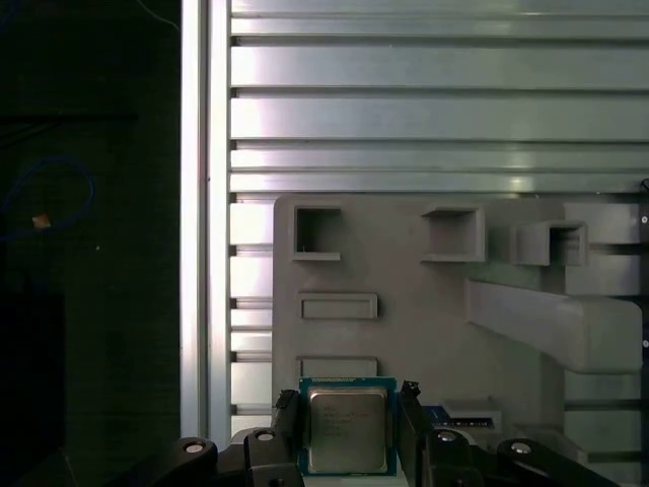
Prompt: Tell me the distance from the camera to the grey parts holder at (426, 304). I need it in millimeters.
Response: roughly 297 mm

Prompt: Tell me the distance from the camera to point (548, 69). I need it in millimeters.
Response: roughly 306 mm

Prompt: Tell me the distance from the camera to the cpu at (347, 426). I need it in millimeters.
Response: roughly 150 mm

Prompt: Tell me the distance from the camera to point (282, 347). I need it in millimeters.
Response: roughly 296 mm

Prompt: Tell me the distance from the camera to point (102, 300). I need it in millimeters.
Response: roughly 1150 mm

